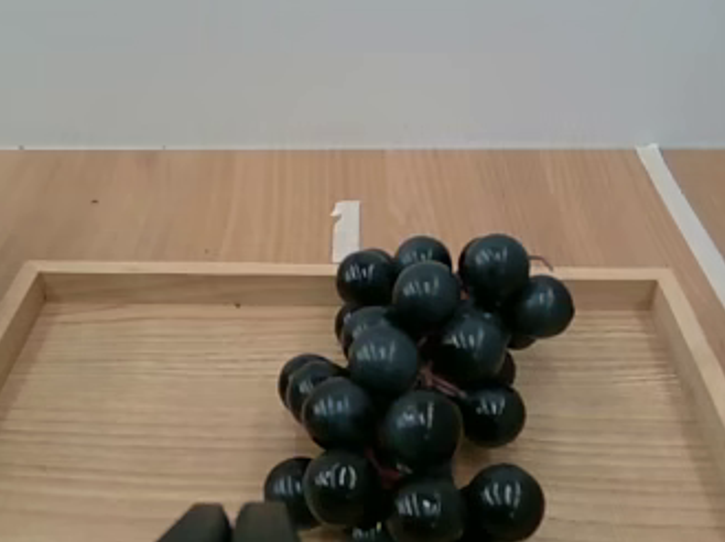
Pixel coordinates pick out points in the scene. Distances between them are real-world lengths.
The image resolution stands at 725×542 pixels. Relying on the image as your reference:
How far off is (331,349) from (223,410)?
0.165 ft

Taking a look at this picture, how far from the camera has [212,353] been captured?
32.4cm

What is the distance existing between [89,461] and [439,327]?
124 mm

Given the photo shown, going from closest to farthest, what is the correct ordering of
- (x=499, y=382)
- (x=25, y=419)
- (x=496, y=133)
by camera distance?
(x=499, y=382) → (x=25, y=419) → (x=496, y=133)

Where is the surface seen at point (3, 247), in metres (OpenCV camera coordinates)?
(-0.171, -0.011, 0.401)

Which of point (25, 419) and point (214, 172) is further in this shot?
point (214, 172)

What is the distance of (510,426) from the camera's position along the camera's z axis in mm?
259

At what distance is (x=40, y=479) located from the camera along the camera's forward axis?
0.892 ft

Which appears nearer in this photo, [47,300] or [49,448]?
[49,448]

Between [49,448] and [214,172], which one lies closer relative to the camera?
[49,448]

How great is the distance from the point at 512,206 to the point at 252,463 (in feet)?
0.700

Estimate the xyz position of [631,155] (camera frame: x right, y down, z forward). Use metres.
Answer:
(0.147, -0.063, 0.477)

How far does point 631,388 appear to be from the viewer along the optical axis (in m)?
0.307

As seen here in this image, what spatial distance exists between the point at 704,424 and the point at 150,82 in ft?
1.076

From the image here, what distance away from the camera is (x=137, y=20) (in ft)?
1.459

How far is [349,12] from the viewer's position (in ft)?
1.446

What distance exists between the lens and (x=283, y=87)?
0.465 meters

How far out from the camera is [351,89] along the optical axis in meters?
0.465

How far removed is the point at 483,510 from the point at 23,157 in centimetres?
36.4

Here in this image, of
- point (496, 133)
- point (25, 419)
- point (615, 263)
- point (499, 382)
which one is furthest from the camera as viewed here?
point (496, 133)

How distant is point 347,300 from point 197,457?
0.075 m

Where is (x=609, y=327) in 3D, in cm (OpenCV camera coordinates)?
(9.6, 2.2, 33.5)

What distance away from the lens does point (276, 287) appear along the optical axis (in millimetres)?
343
